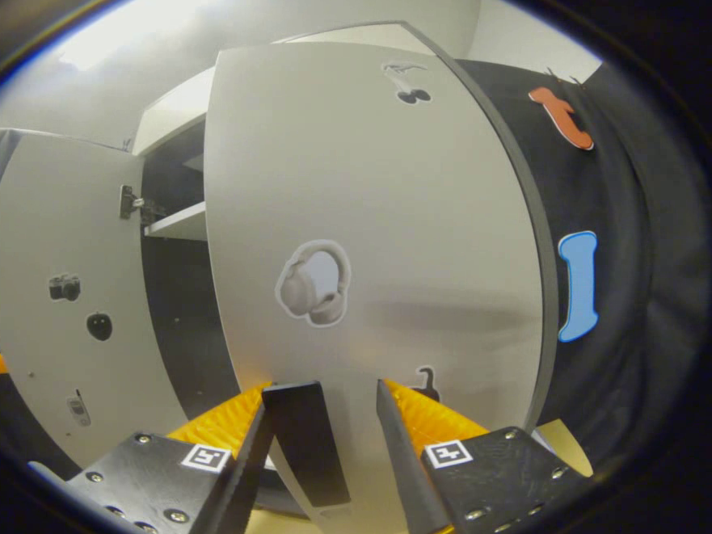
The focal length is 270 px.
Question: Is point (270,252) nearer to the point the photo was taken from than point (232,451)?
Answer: no

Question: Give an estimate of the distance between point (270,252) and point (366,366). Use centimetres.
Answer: 10.6 cm

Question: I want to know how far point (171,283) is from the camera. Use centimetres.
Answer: 35.5 cm

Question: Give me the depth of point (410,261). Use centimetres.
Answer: 17.0 cm

